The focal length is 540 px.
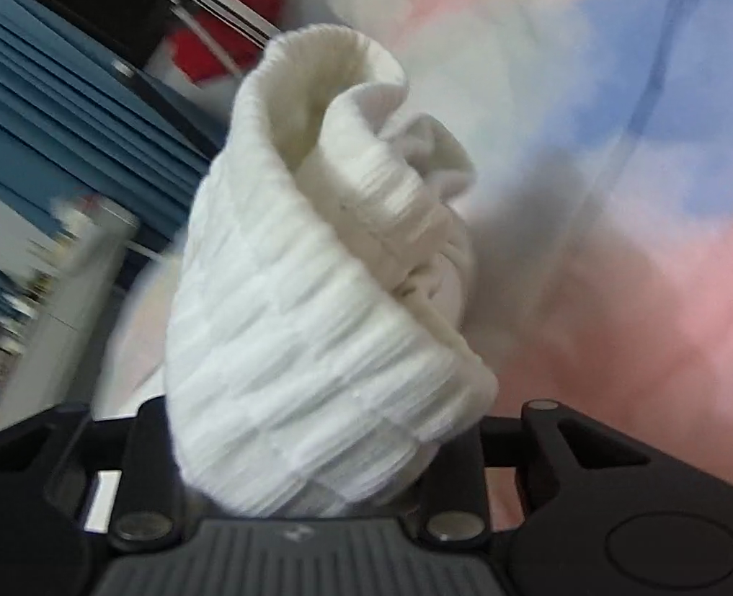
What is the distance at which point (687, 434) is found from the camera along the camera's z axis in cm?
17.9

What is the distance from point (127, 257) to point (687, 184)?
230.3 cm

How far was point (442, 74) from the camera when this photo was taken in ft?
1.465

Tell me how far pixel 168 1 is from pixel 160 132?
64.2 centimetres

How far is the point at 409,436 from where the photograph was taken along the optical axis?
7.1 cm

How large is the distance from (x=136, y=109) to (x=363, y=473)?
1967mm

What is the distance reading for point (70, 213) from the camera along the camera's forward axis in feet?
6.216

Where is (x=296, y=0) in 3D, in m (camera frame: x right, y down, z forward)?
(-0.207, -0.953, 1.532)

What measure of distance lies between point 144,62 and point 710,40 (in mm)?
2001

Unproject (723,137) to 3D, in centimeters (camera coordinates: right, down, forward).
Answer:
(18.5, -7.5, 22.0)

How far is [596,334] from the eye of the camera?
0.236 m

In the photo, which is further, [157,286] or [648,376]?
[157,286]

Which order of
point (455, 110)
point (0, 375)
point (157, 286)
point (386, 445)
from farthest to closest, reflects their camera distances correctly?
point (0, 375), point (157, 286), point (455, 110), point (386, 445)

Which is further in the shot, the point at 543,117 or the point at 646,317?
the point at 543,117

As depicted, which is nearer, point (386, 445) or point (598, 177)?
point (386, 445)

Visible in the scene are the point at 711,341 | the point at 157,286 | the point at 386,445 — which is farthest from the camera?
the point at 157,286

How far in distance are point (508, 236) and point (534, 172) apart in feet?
0.152

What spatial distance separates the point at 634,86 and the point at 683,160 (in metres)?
0.069

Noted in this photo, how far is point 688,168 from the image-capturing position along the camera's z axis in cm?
23.1

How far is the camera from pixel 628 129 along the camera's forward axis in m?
0.271

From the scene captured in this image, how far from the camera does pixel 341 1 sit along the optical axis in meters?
1.132

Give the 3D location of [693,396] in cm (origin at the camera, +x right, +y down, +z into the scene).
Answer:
(13.1, 4.1, 18.4)

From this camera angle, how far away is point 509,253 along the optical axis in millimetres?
305
